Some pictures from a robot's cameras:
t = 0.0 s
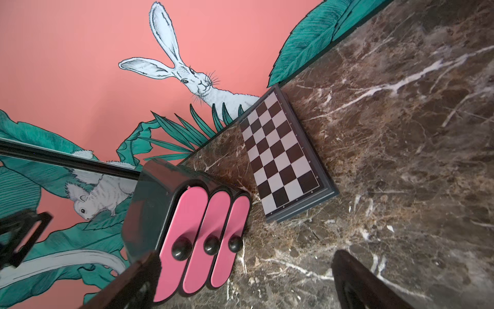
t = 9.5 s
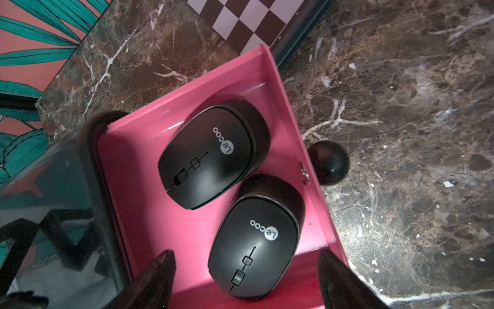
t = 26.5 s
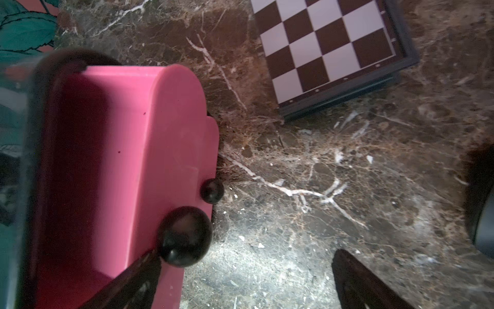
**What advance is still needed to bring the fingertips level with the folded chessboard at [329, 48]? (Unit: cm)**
14.4

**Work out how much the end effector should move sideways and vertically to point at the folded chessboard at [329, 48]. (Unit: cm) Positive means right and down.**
(+8.5, -10.3)

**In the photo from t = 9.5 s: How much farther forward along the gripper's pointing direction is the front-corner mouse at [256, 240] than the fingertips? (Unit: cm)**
2.4

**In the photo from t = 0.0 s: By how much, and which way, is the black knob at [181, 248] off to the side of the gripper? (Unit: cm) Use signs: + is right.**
-9.9

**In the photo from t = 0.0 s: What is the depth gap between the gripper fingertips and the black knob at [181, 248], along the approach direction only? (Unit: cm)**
11.9

